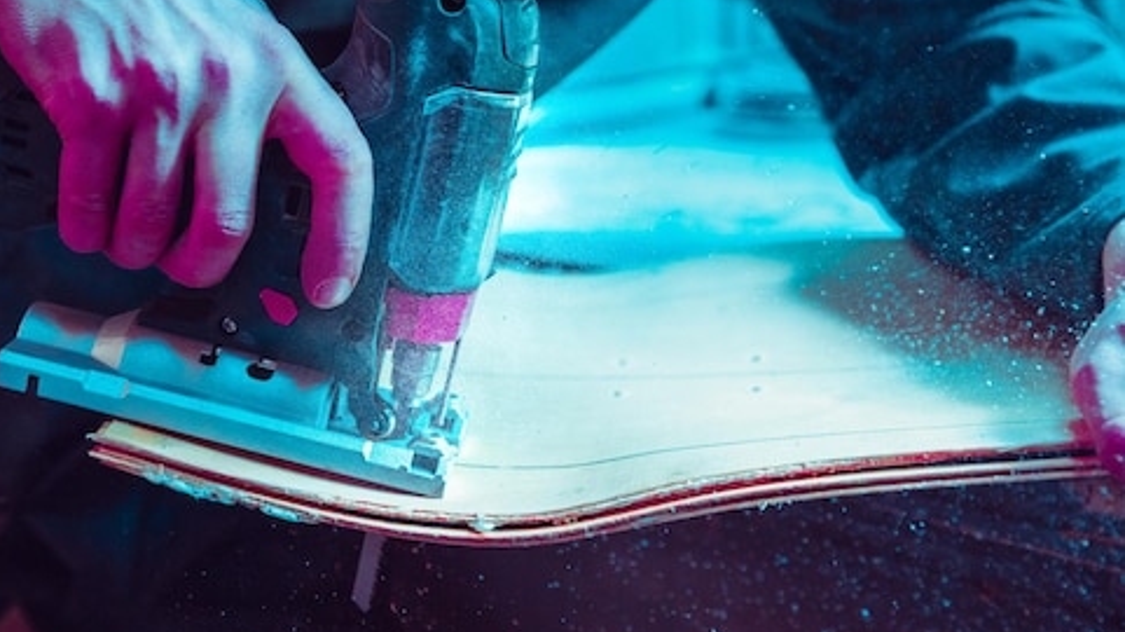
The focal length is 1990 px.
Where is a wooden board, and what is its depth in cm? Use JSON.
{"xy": [693, 356], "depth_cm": 74.8}
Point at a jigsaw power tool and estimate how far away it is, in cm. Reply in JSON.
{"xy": [256, 314], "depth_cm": 67.8}
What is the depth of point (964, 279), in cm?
76.0
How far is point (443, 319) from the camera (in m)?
0.66
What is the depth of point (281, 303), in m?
0.67
